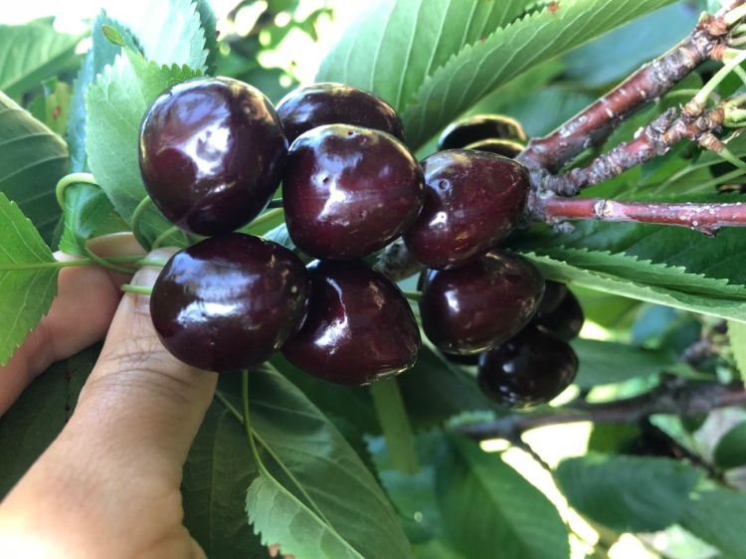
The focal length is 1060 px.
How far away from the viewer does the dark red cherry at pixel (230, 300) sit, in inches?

6.9 inches

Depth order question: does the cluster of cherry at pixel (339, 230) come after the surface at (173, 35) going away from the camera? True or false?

False

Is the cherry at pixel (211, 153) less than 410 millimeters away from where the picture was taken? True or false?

True

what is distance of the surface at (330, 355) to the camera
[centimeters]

18.7 centimeters

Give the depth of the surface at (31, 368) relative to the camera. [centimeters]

21.3 centimeters

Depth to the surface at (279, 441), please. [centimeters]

22.0 centimeters

